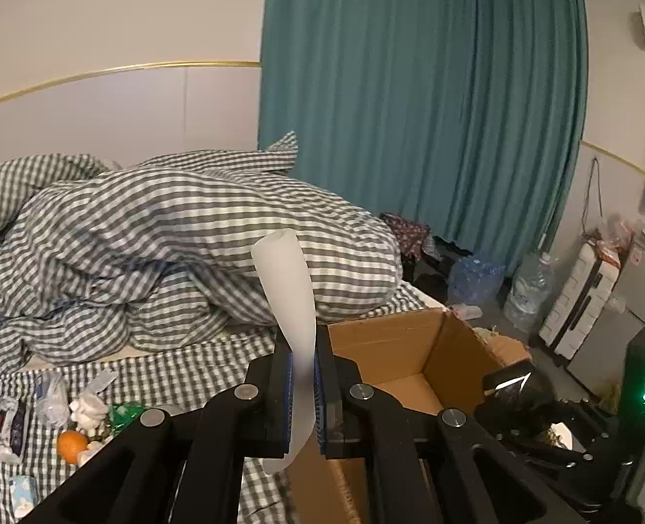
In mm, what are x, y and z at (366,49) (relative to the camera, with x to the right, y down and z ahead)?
(268, -1168, 1368)

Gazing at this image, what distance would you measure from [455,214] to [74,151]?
8.287 ft

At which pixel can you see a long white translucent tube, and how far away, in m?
(286, 294), 0.105 m

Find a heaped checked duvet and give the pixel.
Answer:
(153,239)

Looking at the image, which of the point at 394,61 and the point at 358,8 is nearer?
the point at 358,8

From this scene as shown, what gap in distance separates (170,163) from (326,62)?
99.2 cm

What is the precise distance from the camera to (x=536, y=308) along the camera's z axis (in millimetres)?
1465

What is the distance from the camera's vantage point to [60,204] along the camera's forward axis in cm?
32.5

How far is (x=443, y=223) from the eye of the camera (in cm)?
237.0

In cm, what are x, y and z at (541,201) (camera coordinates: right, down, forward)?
(148.3, -39.5, 162.4)

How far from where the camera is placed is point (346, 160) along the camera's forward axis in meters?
1.692

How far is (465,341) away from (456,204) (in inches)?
83.39

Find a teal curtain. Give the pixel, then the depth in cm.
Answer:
(409, 93), 164.9 cm

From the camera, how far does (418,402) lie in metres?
0.448

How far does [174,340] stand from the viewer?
0.486m

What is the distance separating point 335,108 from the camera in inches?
57.94

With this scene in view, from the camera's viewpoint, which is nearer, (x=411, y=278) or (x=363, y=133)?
(x=363, y=133)

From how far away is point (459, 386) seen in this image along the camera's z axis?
1.327 ft

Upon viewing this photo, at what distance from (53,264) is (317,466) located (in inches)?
18.08

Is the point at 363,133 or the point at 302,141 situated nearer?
the point at 302,141

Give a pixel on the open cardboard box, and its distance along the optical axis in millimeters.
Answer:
(454, 342), 421 millimeters
